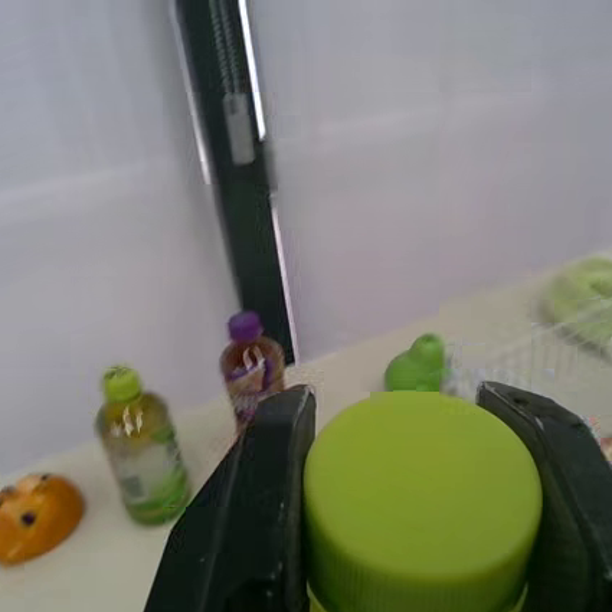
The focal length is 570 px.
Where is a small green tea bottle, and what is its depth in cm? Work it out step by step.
Pixel: (134, 425)
Edges: (107, 456), (173, 431)
Size in pixels = sqrt((173 - 107)^2 + (456 - 431)^2) = 71 px
Physical size: about 5.7 cm
Distance from the camera = focal length * physical size / size in pixels = 570 * 5.7 / 71 = 45.8 cm
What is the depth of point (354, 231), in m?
0.843
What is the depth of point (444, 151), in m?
0.846
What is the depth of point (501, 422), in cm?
7.9
